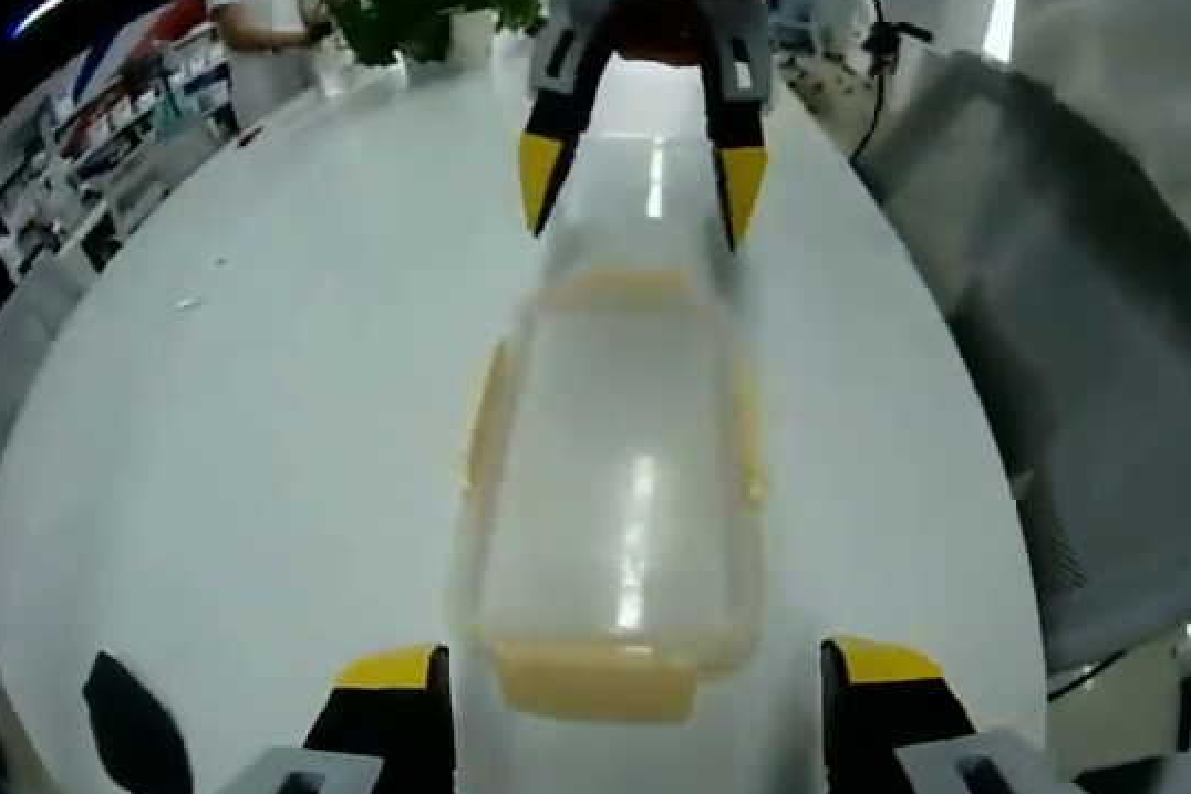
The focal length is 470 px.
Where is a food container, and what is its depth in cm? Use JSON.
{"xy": [609, 567], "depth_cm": 16.5}
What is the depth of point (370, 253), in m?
0.275
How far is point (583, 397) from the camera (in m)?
0.206
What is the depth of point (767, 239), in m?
0.277
